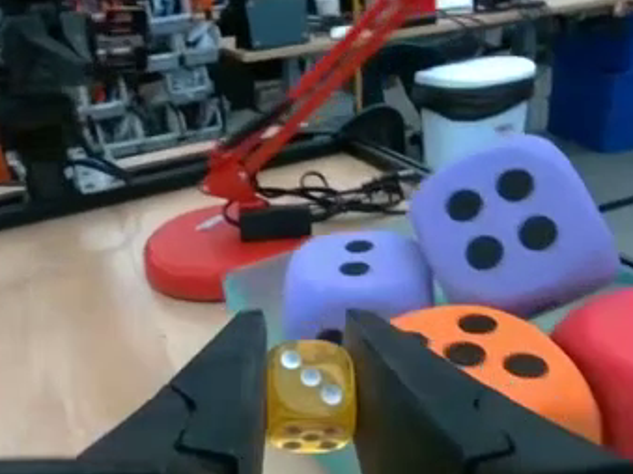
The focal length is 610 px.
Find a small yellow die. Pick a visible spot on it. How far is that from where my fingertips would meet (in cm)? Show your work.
Where the fingertips would meet: pixel (302, 333), depth ~ 10.9 cm
Small yellow die: pixel (309, 396), depth ~ 9.6 cm
Forward = object depth - fingertip depth = 9.6 - 10.9 = -1.3 cm
Right of the fingertips ~ 0.0 cm
Down from the fingertips ~ 0.8 cm
Total distance = sqrt(forward**2 + right**2 + down**2) = sqrt((-1.3)**2 + 0.0**2 + 0.8**2) = 1.5 cm
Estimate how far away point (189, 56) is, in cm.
208.9
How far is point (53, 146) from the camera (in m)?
0.65
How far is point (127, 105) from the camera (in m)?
2.16
